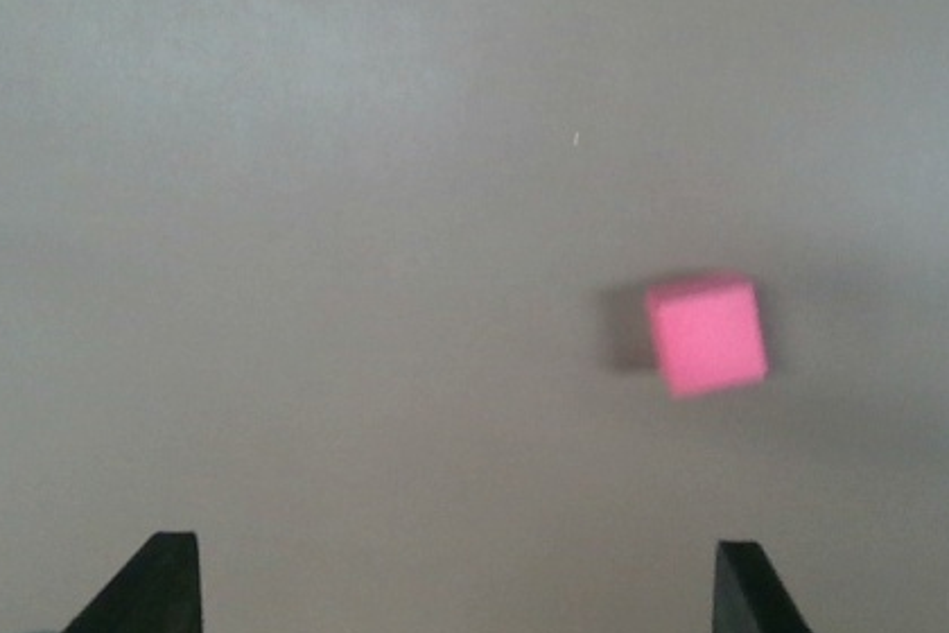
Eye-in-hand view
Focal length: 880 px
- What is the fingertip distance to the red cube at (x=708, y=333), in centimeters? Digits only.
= 39.7
